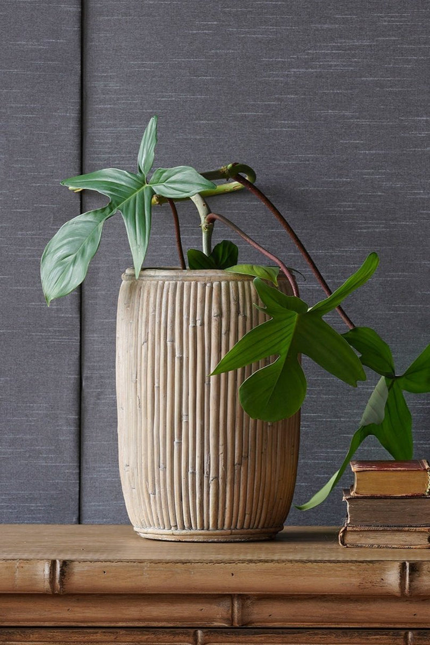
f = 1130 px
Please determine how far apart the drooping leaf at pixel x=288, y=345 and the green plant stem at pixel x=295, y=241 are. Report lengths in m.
0.18 metres
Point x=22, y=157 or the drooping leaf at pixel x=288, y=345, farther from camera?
Point x=22, y=157
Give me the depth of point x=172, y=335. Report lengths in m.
1.25 metres
